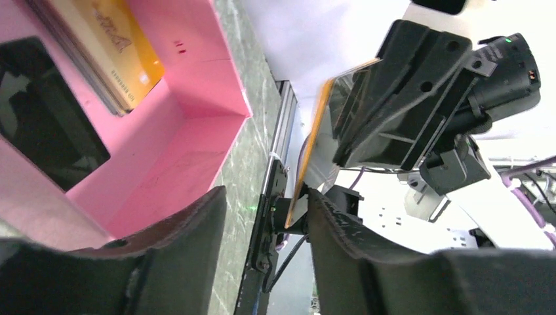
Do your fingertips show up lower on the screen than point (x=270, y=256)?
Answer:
No.
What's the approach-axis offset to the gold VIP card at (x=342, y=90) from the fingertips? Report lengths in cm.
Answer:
8.4
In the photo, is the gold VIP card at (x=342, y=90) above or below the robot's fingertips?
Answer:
Above.
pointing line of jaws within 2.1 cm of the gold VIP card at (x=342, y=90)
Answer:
No.
